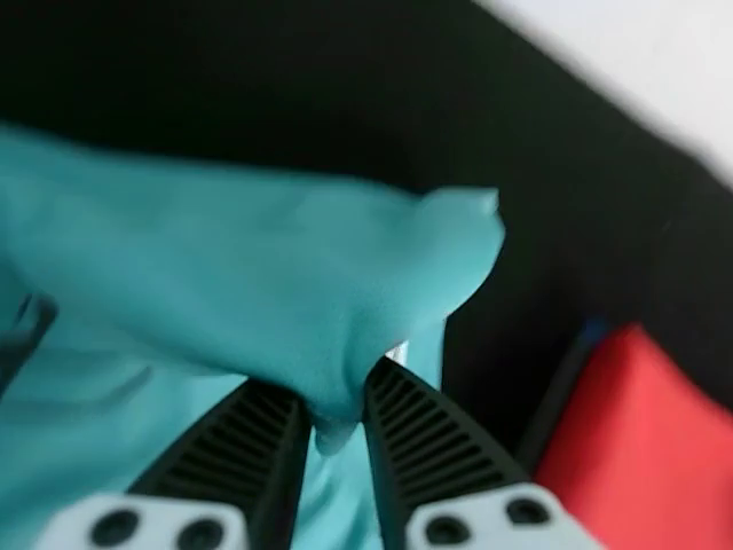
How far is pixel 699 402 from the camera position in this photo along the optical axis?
0.225 metres

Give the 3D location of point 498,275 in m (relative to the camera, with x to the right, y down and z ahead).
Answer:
(0.073, 0.005, 0.274)

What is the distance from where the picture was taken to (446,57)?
0.976 feet

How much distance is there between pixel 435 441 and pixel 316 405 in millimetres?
33

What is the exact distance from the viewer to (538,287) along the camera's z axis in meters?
0.277

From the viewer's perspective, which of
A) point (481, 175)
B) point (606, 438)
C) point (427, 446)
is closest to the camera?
point (427, 446)

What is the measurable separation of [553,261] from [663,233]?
0.073 metres

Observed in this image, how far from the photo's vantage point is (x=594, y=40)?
0.305m

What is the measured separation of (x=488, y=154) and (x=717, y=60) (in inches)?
5.57

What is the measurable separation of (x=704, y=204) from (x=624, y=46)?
10.4 cm

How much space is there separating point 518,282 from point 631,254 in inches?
2.82

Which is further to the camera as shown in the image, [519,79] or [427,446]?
[519,79]

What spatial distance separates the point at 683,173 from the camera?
312 millimetres

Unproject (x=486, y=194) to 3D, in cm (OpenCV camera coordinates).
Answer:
(6.8, -3.9, 28.3)

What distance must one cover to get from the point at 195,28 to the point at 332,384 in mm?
212

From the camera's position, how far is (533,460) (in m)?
0.232

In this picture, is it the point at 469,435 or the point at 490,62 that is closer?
the point at 469,435

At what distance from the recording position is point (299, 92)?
27.6 cm

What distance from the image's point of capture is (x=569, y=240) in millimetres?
287

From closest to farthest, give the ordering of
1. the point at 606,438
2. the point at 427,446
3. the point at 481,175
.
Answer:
the point at 427,446
the point at 606,438
the point at 481,175

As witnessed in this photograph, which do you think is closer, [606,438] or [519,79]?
[606,438]

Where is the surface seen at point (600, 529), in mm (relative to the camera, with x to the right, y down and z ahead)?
(90, 99, 195)

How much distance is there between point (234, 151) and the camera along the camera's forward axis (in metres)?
0.259
